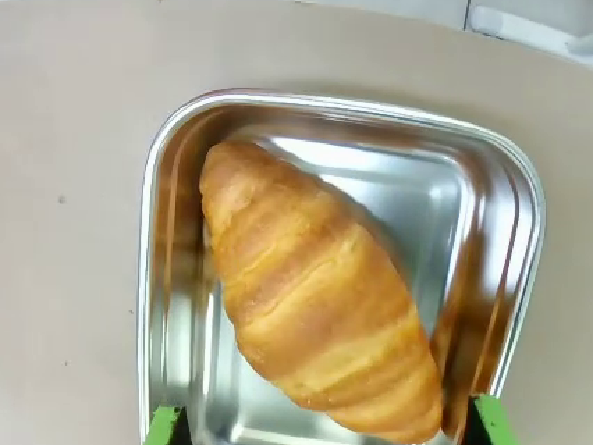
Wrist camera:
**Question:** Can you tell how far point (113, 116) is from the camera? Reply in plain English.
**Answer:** The z-distance from the camera to point (113, 116) is 209 mm.

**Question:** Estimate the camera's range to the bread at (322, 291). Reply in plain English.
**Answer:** Looking through the camera, the bread at (322, 291) is about 171 mm away.

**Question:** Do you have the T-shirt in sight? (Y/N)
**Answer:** N

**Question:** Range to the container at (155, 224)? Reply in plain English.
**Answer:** From the viewpoint of this photo, the container at (155, 224) is 162 mm away.

